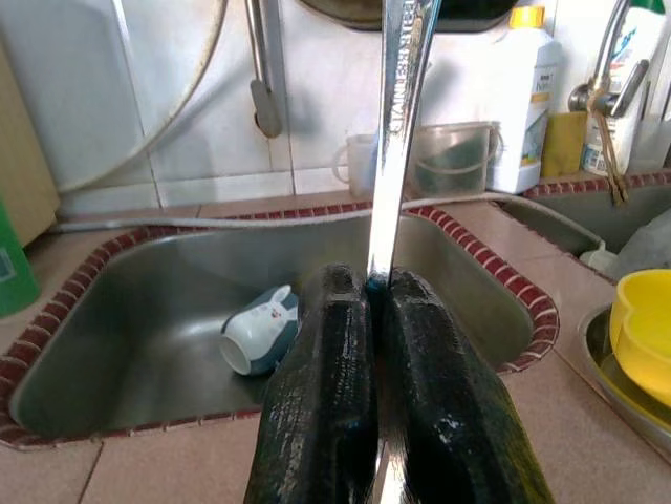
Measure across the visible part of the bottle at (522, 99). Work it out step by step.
True span ≈ 7.8 cm
Opposite edges: (491, 96), (551, 103)
Span in the image = √((551 - 491)² + (103 - 96)²) = 60 px
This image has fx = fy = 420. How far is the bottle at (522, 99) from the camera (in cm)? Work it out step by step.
Depth = focal length · true span / span in the image = 420 · 7.8 / 60 = 54.6 cm
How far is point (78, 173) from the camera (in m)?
0.542
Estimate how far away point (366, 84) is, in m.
0.569
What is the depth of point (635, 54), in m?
0.562
